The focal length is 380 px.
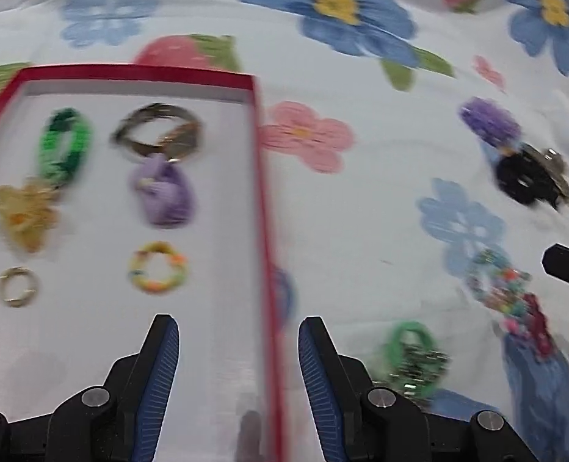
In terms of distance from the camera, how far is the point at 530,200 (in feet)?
1.16

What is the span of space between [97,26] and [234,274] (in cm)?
32.3

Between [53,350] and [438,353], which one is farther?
[438,353]

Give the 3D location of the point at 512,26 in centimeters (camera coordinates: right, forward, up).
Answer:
(46.7, 56.6, 39.7)

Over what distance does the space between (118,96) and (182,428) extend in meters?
0.26

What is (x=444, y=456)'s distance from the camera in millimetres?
67

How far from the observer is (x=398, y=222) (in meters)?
0.28

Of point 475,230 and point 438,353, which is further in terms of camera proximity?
point 475,230

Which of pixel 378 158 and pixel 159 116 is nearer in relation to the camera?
pixel 159 116

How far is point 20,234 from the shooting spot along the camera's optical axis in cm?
17.5

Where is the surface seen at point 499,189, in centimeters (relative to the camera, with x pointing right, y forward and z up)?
(23.1, 35.3, 4.3)

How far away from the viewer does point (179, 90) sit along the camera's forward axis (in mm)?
297

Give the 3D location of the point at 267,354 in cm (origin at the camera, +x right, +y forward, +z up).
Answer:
(-0.8, 18.8, -6.4)

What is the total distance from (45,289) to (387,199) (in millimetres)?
248

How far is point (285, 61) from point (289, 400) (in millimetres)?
313

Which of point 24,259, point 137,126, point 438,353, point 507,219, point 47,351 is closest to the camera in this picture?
point 47,351

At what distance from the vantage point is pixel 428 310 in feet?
0.77

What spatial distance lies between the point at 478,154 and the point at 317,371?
0.37 meters

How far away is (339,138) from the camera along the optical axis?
315 mm

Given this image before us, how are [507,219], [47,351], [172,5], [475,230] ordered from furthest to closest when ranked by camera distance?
1. [172,5]
2. [507,219]
3. [475,230]
4. [47,351]

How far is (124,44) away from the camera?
0.33 m

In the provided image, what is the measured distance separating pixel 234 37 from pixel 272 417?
349 millimetres

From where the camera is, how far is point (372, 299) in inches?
8.95
